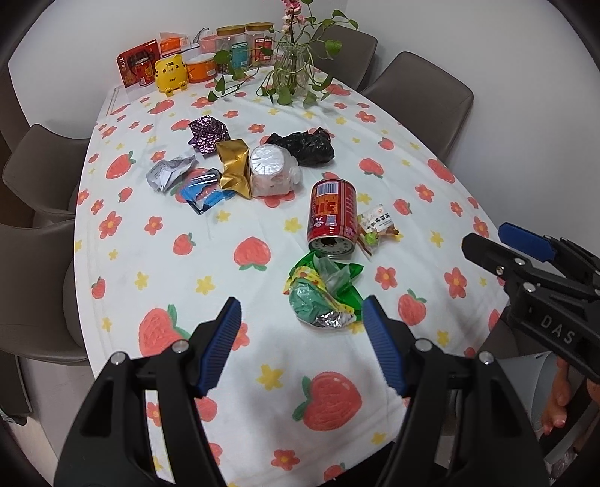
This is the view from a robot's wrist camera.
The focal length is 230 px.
**Give a pixel on a red can, and its distance along the optical axis in cm.**
(332, 219), 27 cm

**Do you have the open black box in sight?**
nope

**Point to a desk.**
(123, 240)

**i need the depth for point (403, 207)
No need to be exact.**
37 cm

